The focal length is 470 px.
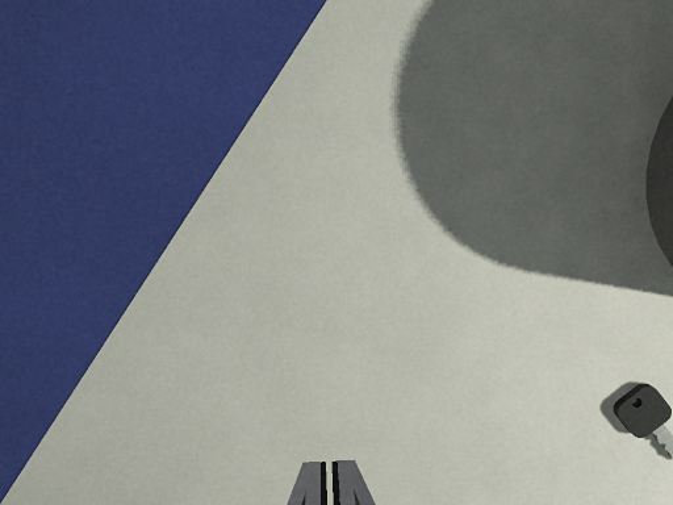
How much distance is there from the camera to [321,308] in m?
0.176

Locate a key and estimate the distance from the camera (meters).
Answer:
(646, 414), 0.184 meters

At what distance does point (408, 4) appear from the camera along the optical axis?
6.27 inches

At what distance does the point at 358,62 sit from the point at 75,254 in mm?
122

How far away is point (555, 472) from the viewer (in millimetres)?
191

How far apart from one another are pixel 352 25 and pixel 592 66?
0.281 feet

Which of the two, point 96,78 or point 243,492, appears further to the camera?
point 243,492

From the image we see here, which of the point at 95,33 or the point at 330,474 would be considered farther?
the point at 330,474

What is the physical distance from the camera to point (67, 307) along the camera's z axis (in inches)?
6.80

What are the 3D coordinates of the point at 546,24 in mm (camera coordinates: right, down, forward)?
(73, -79, 162)

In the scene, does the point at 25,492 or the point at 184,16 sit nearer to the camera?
the point at 184,16

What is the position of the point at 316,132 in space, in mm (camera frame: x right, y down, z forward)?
(-7, -43, 165)

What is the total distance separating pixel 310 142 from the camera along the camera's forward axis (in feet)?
0.544

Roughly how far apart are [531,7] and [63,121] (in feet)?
0.547

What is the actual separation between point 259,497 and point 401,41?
0.182 m

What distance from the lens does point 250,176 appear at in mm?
167

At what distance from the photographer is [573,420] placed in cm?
18.7

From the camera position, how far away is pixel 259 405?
7.14 inches
